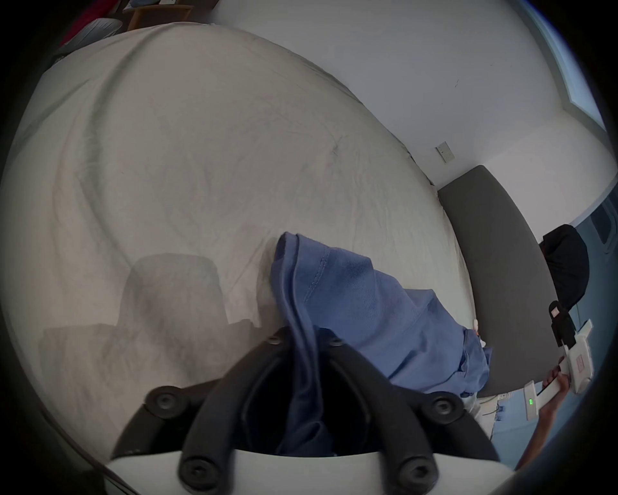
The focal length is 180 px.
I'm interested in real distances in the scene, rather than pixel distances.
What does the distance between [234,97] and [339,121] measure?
26.7cm

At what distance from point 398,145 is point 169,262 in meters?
1.190

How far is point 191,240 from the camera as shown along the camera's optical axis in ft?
0.292

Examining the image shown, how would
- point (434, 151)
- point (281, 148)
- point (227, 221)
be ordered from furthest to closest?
1. point (434, 151)
2. point (281, 148)
3. point (227, 221)

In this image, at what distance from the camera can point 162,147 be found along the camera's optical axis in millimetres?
92

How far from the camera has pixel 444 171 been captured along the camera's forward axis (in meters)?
1.136

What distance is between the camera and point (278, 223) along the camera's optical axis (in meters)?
0.132

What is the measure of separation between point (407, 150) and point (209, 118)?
136.4 cm

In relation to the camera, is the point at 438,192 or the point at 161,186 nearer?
the point at 161,186

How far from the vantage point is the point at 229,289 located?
0.094 m

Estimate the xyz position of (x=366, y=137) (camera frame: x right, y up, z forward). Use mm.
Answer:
(158, 308, 433)

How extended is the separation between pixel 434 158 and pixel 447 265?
3.642ft

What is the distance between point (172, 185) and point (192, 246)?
0.147 feet

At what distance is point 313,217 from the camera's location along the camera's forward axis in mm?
158

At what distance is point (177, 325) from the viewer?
0.226 feet

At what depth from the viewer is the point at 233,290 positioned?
0.094 meters

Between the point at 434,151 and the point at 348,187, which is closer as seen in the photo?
the point at 348,187

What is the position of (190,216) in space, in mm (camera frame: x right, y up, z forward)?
(-70, 19, 93)

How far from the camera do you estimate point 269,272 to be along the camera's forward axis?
0.372 ft

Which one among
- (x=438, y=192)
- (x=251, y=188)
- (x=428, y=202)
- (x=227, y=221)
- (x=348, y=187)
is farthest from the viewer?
(x=438, y=192)

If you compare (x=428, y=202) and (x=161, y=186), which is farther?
(x=428, y=202)

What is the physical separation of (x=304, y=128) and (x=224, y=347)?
26.8cm

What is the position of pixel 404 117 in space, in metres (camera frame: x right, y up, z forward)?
(0.644, 0.886, 0.922)
